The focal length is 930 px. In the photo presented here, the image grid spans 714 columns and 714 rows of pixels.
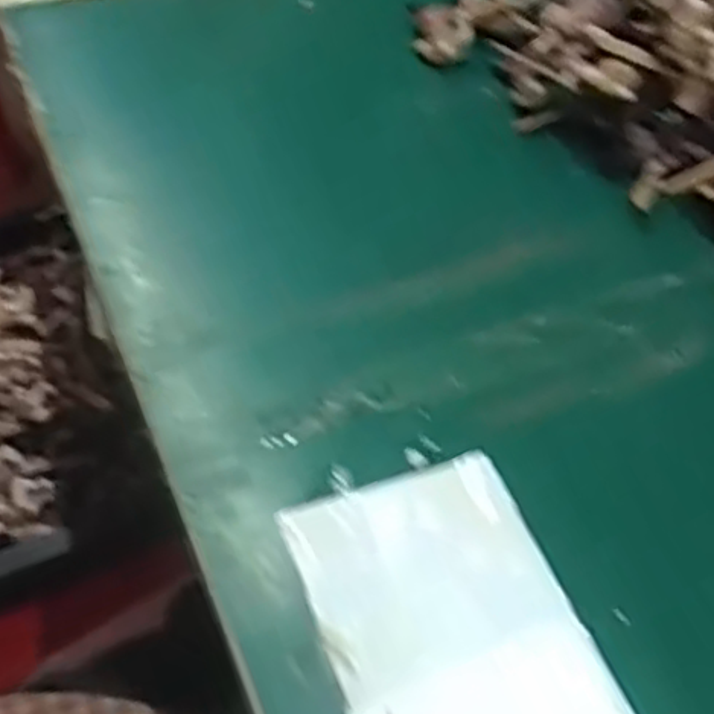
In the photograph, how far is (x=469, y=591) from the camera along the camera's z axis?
38.0 centimetres

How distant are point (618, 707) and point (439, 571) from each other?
7.8cm

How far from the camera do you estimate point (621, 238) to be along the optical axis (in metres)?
0.527

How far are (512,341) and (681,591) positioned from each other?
136 millimetres

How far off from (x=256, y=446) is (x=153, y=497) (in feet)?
0.730

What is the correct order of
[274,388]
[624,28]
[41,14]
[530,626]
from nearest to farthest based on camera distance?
[530,626] → [274,388] → [624,28] → [41,14]

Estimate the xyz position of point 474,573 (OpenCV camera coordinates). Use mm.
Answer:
(45, 85, 384)

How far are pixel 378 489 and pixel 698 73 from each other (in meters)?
0.288

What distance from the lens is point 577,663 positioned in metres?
0.365

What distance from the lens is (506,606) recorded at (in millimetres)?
377

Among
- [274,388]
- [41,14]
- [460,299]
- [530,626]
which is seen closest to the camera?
[530,626]

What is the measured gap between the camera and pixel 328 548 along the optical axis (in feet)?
1.268

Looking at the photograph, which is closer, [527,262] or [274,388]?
[274,388]

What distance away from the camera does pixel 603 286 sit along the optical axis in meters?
0.502

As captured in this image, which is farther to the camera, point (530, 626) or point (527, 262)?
point (527, 262)

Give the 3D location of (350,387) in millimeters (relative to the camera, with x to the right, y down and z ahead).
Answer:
(-4, 14, 442)

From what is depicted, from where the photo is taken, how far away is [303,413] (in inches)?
16.94

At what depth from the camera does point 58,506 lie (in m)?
0.597

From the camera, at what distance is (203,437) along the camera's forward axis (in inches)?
16.30

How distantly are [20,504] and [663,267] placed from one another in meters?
0.406

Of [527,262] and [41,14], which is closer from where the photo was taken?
[527,262]

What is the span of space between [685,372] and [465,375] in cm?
10.7

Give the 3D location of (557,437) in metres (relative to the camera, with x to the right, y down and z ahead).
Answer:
(0.090, 0.036, 0.442)
